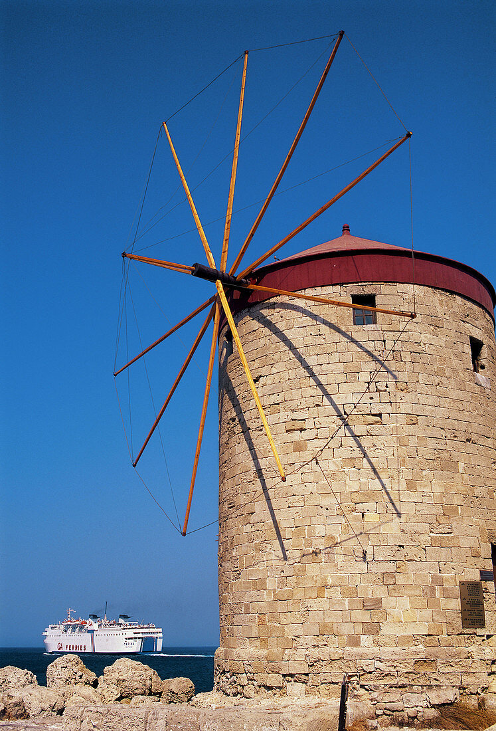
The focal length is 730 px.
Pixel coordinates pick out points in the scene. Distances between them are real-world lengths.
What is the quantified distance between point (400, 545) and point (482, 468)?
2096 mm

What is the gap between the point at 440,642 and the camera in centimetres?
1037

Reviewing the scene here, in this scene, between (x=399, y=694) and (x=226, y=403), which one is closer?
(x=399, y=694)

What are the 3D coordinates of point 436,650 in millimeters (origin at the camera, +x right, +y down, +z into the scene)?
(2673, 4043, 10320)

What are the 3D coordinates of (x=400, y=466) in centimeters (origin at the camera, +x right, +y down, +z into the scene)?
(230, 153, 1102)

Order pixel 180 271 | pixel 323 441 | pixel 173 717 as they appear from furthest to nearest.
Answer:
pixel 180 271
pixel 323 441
pixel 173 717

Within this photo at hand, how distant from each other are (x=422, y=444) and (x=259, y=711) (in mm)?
4504

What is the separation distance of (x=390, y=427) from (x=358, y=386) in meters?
0.81

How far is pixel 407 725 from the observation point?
9.97m

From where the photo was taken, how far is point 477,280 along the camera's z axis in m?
13.1

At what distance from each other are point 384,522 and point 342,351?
8.99ft

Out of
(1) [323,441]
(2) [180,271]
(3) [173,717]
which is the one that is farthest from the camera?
(2) [180,271]

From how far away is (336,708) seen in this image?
933cm

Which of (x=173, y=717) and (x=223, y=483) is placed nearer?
(x=173, y=717)

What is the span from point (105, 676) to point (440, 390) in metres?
8.25

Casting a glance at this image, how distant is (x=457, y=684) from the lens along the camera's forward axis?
10.3 metres

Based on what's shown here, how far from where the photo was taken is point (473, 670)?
1044 cm

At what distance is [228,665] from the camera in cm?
1187

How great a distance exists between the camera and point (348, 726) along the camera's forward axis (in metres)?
9.37

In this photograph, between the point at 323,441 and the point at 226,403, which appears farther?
the point at 226,403

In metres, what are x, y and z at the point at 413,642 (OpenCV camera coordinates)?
(2.35, 3.92, 10.30)

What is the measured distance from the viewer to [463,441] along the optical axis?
1161 cm

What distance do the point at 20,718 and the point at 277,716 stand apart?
528 centimetres
